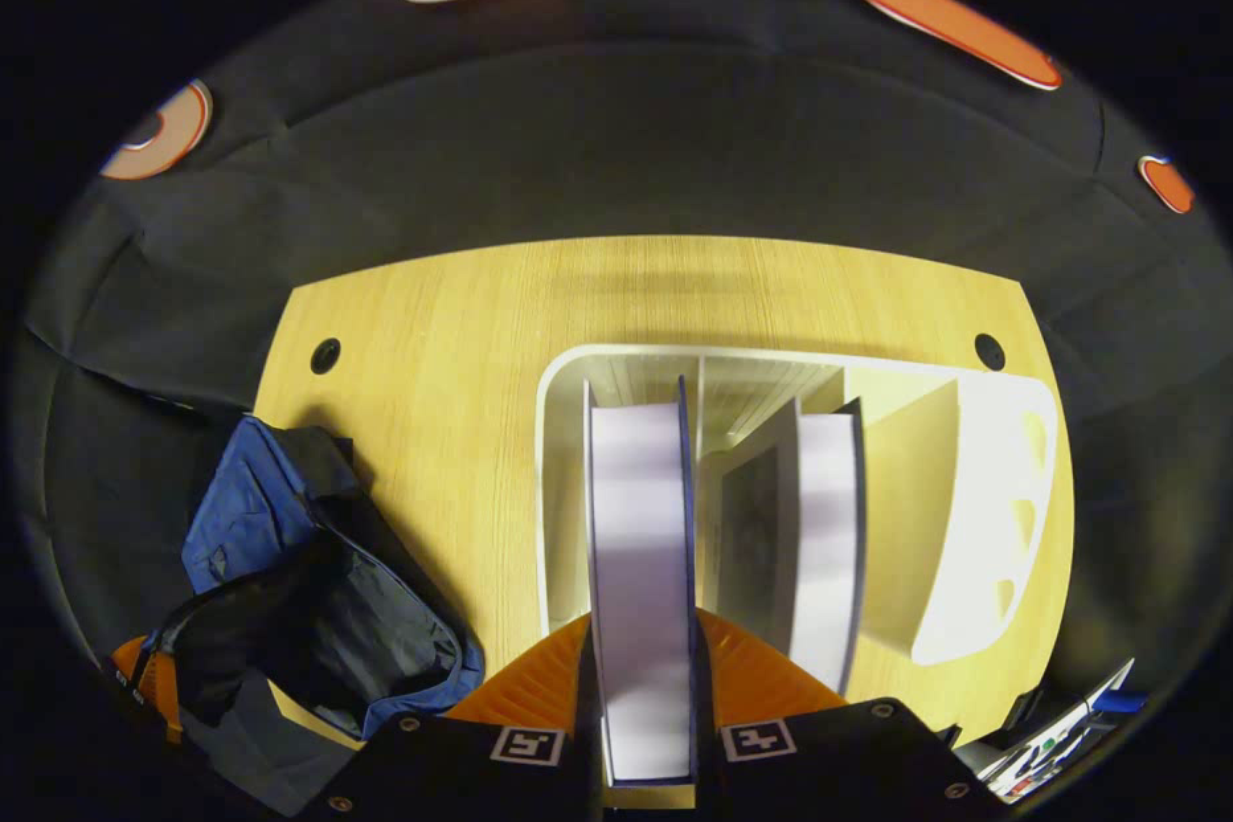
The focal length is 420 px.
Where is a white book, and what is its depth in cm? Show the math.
Pixel: (635, 441)
Opposite edges: (590, 585), (692, 581)
Size in pixels = √((692 - 590)² + (585 - 581)²) = 102 px
Real size ≈ 3.5 cm
Depth = focal length × real size / size in pixels = 420 × 3.5 / 102 = 14.4 cm
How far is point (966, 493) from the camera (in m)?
0.210
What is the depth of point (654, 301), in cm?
42.0
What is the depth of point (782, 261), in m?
0.415
